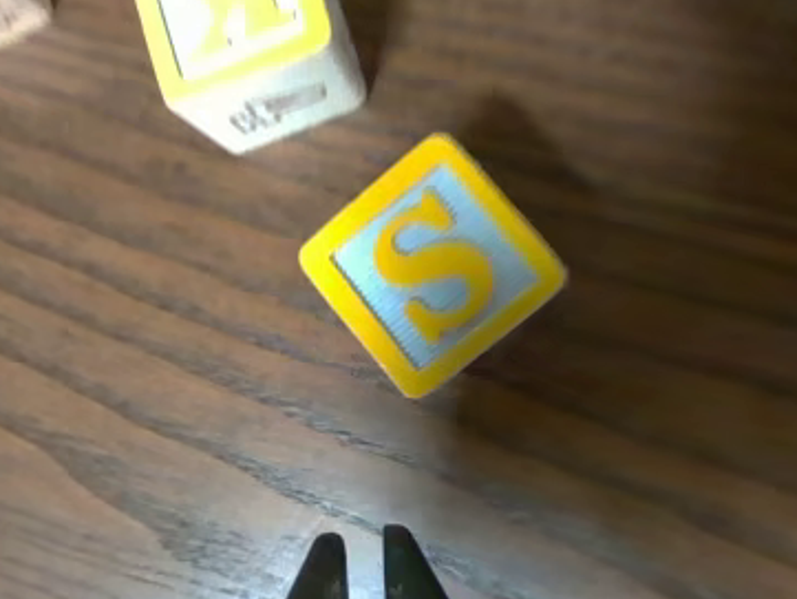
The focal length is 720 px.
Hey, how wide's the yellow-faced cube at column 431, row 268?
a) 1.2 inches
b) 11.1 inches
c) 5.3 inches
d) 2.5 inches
a
